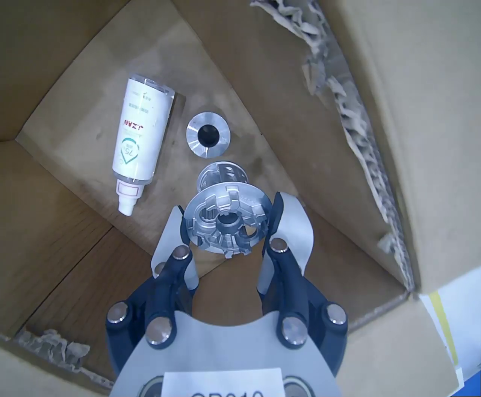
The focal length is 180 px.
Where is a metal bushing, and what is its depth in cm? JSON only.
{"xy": [208, 133], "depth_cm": 19.7}
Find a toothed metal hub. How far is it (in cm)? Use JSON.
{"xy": [225, 219], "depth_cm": 11.9}
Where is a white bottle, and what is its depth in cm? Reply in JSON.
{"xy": [141, 140], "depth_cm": 17.2}
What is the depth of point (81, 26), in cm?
14.1
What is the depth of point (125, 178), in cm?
18.6
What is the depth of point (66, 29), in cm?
13.3
